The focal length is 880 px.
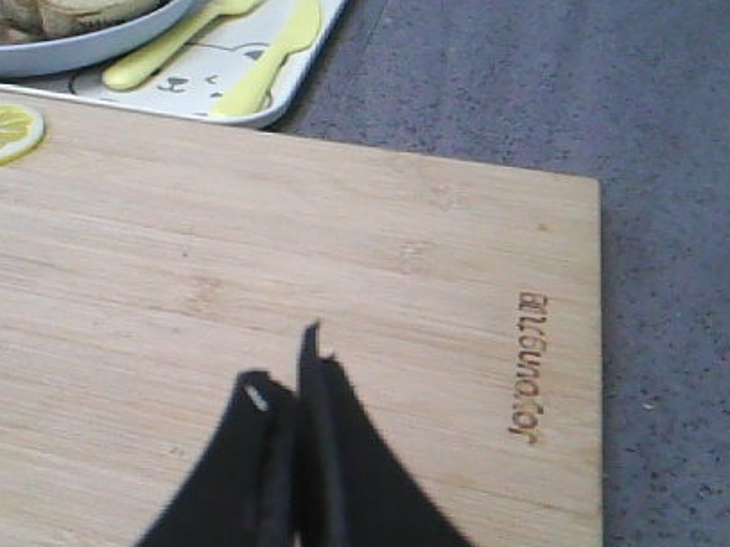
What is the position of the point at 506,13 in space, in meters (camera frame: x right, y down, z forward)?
(0.091, -0.167, 0.568)

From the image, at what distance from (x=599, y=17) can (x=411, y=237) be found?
0.29m

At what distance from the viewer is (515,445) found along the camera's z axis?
0.28m

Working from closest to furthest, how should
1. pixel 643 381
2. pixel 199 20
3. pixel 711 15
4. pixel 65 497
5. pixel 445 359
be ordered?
1. pixel 65 497
2. pixel 445 359
3. pixel 643 381
4. pixel 199 20
5. pixel 711 15

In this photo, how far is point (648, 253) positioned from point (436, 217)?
0.09m

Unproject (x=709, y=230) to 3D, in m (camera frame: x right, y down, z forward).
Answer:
(0.148, -0.020, 0.403)

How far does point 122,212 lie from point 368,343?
12.3 cm

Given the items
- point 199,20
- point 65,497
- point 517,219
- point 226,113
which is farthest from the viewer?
point 199,20

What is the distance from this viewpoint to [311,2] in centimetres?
54.9

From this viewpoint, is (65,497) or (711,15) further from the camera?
(711,15)

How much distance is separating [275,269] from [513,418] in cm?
10.5

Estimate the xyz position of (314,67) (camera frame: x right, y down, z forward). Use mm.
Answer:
(-28, -119, 501)

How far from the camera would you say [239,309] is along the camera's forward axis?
323 millimetres

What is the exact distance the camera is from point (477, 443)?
0.932 ft

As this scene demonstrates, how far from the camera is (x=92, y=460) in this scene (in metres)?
0.27

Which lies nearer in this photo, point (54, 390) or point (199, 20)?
point (54, 390)

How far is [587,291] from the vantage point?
1.123 feet

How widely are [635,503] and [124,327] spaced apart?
0.580ft

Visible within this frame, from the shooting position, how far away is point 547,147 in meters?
0.45

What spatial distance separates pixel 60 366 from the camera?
296 millimetres

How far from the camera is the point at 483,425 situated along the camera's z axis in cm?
29.0

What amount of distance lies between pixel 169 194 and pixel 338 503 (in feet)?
1.00

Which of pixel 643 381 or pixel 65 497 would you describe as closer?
pixel 65 497
